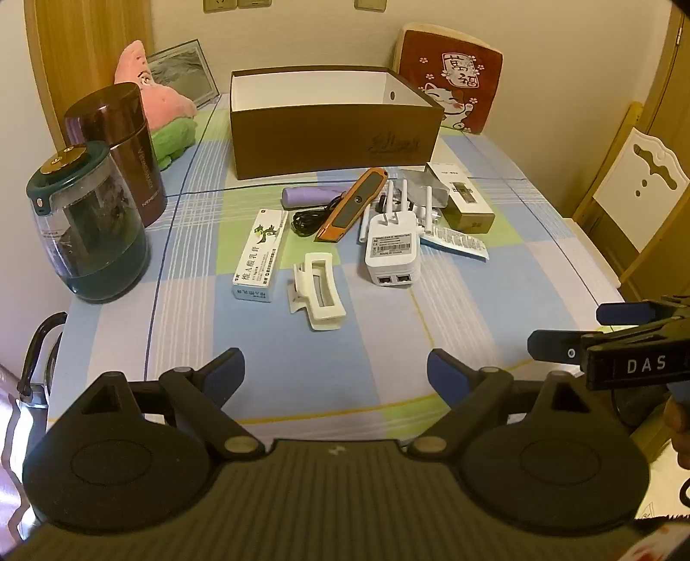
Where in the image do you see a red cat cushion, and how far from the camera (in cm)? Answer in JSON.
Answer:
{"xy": [453, 82], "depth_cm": 58.3}

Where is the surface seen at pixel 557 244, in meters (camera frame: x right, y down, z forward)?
(0.375, -0.049, 0.449)

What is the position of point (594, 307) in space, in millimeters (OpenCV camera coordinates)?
(396, 52, 370)

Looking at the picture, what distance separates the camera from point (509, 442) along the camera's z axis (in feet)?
0.179

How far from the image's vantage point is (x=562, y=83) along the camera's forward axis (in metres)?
0.835

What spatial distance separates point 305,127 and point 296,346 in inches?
12.07

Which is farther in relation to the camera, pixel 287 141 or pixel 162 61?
pixel 162 61

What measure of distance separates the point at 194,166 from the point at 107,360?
0.357 meters

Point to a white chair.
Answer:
(638,185)

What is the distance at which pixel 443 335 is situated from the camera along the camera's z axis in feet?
1.073

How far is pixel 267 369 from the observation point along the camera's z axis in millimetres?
284

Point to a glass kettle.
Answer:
[86, 228]

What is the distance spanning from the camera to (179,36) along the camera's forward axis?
1.843 feet

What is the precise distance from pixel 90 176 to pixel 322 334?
273 mm

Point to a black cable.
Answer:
[308,222]

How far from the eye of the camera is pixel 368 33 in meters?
0.672

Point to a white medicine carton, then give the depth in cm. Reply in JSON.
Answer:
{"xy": [261, 255], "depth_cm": 33.9}

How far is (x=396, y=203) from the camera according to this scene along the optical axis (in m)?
0.430

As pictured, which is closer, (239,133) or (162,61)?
(239,133)

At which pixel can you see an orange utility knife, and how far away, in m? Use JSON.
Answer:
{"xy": [352, 202], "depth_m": 0.406}

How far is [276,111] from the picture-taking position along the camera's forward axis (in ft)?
1.298

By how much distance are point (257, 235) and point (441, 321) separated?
0.229m

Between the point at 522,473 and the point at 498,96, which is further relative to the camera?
the point at 498,96
